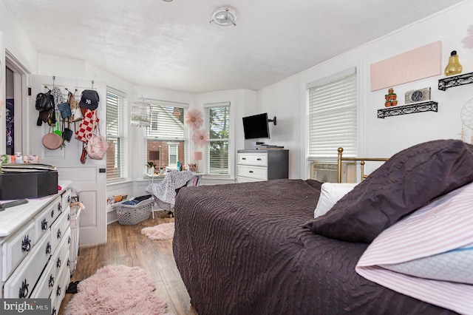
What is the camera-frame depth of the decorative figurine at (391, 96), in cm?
273.2
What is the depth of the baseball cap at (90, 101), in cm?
299.6
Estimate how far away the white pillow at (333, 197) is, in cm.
105.7
